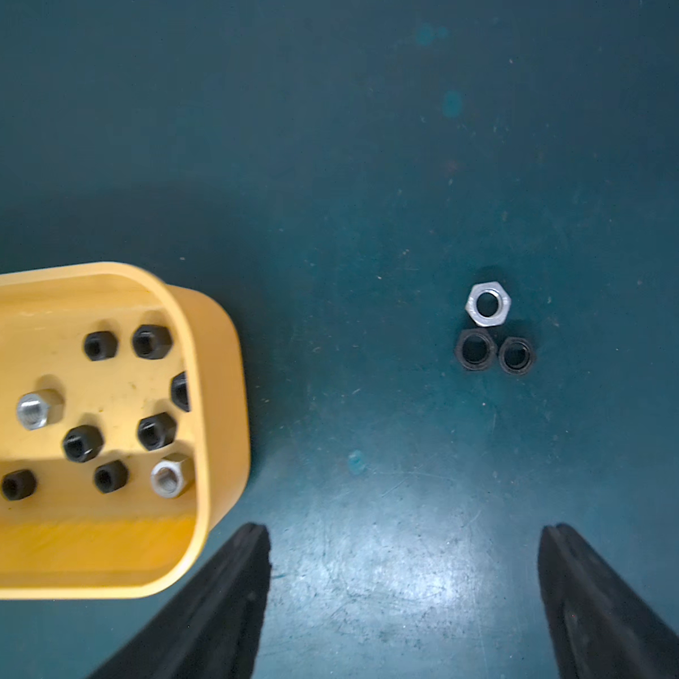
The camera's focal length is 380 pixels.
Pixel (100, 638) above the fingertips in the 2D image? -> No
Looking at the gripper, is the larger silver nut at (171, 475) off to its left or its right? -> Left
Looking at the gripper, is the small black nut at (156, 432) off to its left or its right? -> Left
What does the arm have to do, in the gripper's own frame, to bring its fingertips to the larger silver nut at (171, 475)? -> Left 15.3 centimeters, down 11.1 centimeters and forward 13.0 centimeters
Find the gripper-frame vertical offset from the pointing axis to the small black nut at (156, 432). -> Down 8.8 centimeters
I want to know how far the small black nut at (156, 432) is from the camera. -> 26.4 centimeters
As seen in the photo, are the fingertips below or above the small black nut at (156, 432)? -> Below
